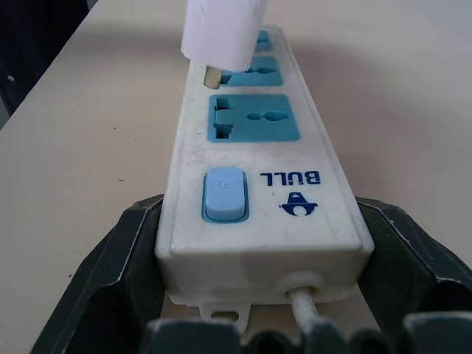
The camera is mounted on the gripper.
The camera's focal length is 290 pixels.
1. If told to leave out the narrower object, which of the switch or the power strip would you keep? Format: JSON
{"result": "the power strip"}
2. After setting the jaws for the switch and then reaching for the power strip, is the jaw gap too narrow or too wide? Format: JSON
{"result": "too narrow"}
